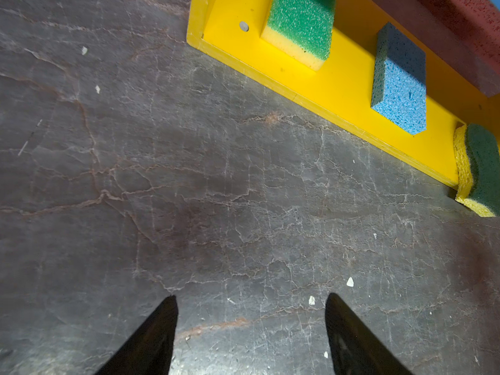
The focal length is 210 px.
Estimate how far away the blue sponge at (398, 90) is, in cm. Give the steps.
True size ≈ 12.2 cm
Opposite edges: (398, 30), (398, 126)
Size in pixels = 126 - 30 = 96 px
Distance = focal length × true size / size in pixels = 210 × 12.2 / 96 = 26.7 cm
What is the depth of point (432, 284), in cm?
25.5
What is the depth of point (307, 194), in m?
0.21
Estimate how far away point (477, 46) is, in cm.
43.4
